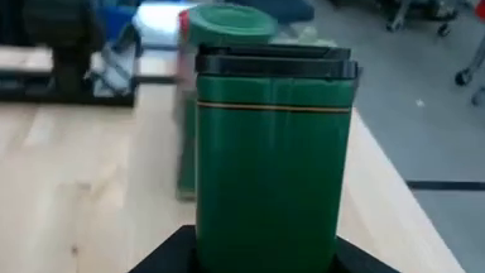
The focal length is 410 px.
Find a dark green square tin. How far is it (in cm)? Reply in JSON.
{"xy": [273, 199], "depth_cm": 8.1}
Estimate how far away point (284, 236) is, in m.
0.082
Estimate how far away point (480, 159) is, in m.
2.298
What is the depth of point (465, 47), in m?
3.789
